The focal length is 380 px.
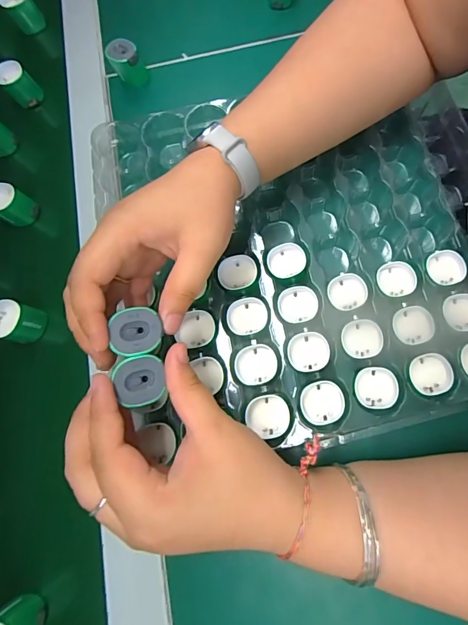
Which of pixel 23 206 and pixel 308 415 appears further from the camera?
pixel 23 206

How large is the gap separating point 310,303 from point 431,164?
0.566 feet

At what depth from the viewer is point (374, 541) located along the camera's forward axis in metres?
0.223

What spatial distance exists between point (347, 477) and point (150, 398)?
129mm

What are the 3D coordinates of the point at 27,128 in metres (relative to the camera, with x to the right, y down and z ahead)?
(-0.236, -0.218, 0.454)

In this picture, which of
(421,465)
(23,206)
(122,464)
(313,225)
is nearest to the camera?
(122,464)

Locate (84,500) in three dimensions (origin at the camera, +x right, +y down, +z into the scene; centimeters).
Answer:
(-7.1, 9.0, 22.0)

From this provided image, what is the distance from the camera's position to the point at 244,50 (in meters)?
0.384

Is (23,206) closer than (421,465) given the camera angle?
No

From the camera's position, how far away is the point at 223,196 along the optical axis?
23.8 centimetres

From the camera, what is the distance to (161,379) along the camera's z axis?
0.237 metres

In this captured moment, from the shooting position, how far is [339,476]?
0.806 ft

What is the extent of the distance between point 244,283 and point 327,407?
11.2 cm

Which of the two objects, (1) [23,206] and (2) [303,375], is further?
(1) [23,206]

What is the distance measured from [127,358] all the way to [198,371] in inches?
3.11

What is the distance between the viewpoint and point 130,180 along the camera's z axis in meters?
0.368

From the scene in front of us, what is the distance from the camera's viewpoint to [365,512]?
22.9cm

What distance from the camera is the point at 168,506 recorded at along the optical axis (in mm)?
204

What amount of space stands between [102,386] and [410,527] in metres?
0.193

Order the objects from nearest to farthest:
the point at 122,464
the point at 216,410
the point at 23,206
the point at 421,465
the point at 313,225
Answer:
the point at 122,464
the point at 216,410
the point at 421,465
the point at 313,225
the point at 23,206

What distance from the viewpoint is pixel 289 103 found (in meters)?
0.248

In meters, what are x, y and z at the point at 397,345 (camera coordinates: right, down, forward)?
(0.121, 0.022, 0.269)

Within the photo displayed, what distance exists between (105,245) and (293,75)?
0.175m
